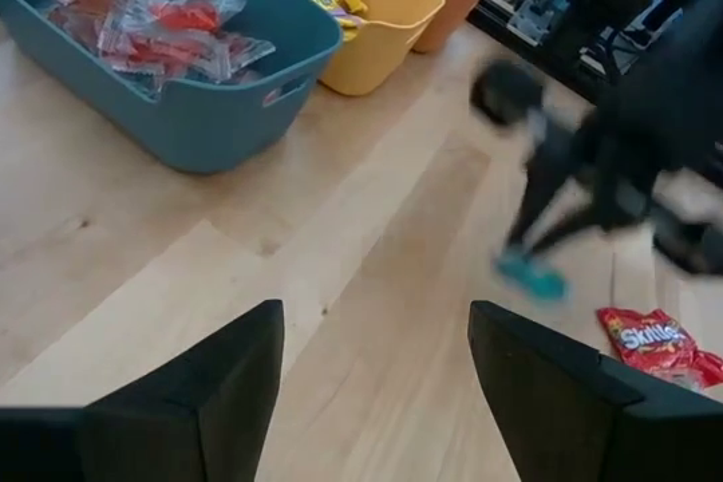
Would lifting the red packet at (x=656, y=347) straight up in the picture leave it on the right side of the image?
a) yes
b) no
a
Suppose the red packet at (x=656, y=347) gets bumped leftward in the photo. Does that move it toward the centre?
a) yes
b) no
a
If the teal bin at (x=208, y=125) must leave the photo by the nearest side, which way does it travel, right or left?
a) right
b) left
b
